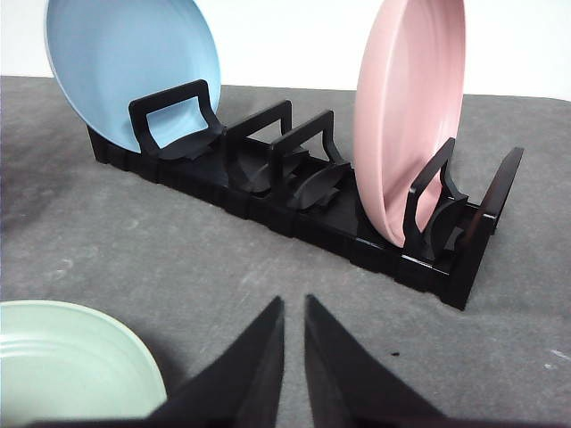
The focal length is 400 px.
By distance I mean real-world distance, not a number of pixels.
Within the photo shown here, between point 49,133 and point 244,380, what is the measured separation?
53.4cm

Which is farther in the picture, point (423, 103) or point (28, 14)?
point (28, 14)

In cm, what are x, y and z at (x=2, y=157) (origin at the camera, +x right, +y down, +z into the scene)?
(-32.3, -6.2, 44.8)

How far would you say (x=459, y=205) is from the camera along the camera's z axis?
34.2 centimetres

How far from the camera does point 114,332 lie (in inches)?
9.03

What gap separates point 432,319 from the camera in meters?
0.274

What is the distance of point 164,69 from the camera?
455 millimetres

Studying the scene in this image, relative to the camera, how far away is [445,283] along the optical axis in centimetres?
28.2

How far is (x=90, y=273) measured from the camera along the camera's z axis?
30.1cm

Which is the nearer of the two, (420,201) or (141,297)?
(141,297)

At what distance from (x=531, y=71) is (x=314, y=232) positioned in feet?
1.776

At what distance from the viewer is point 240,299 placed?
284mm

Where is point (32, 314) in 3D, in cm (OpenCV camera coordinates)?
(-15.4, 6.0, 23.9)

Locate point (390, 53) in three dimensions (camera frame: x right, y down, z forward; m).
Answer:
(0.051, -0.083, 0.213)

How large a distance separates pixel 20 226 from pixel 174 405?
0.346 m

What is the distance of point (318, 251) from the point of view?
1.086 ft

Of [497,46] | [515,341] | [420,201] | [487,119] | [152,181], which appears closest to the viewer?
[515,341]

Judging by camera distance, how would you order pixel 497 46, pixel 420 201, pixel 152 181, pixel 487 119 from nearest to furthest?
pixel 420 201, pixel 152 181, pixel 487 119, pixel 497 46

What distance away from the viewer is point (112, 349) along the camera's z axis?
22.8cm

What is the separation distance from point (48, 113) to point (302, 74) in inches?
15.09

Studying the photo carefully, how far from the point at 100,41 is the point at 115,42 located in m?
0.017

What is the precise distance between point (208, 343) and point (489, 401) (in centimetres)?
16.6

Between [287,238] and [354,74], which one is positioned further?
[354,74]
